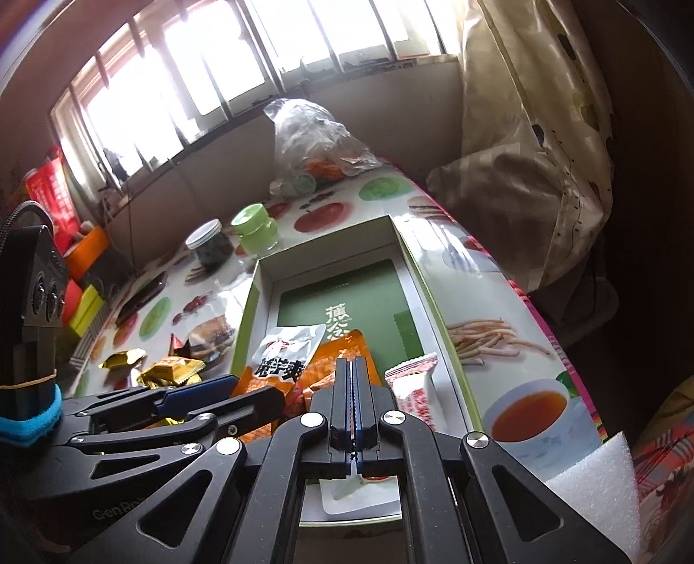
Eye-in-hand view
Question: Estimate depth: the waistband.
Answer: I can't tell, because I don't see any waistband.

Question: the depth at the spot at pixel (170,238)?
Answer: The depth is 24.7in.

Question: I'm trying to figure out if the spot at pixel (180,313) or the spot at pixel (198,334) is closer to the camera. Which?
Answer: The spot at pixel (198,334) is closest.

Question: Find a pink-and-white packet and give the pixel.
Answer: (412,382)

